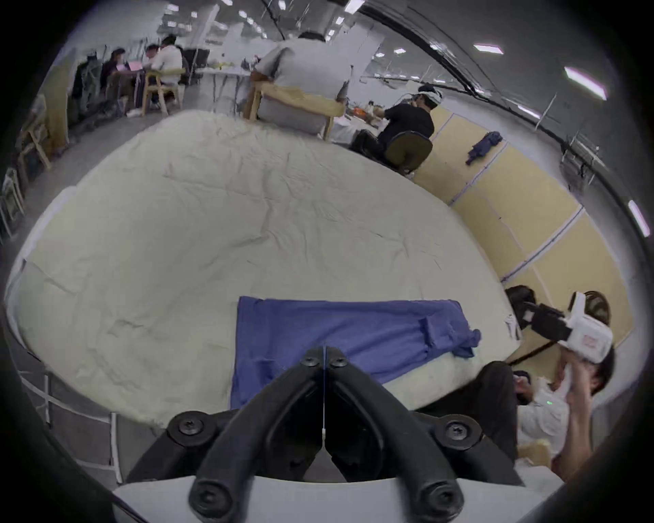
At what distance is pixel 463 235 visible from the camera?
3.330 ft

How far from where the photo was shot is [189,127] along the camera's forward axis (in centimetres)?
50.7

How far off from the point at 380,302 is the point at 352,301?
66mm

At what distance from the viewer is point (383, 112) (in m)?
1.319

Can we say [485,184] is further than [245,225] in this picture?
Yes

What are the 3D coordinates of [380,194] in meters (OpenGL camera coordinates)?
(0.217, 0.275, -0.737)

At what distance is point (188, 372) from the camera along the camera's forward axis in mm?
179

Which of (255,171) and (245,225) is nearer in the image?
(245,225)

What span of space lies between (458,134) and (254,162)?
96.96 inches

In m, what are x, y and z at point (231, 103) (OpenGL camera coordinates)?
(-0.840, 1.391, -1.176)

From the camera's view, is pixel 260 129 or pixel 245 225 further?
pixel 260 129

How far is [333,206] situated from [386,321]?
0.337 metres

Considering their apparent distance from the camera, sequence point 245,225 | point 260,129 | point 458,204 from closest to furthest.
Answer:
1. point 245,225
2. point 260,129
3. point 458,204

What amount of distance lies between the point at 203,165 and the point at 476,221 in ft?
6.595

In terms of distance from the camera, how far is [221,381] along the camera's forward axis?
193 mm

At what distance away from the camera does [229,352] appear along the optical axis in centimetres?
22.1

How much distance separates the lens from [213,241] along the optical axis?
30.5 centimetres

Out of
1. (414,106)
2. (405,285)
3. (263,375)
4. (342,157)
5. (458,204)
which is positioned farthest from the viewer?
(458,204)

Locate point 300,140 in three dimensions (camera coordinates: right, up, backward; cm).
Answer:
(-12.4, 57.5, -78.9)

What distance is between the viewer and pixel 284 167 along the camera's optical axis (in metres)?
0.554

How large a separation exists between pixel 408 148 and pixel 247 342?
5.609 feet

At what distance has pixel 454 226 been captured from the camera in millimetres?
1013

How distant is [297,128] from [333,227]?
2.552ft
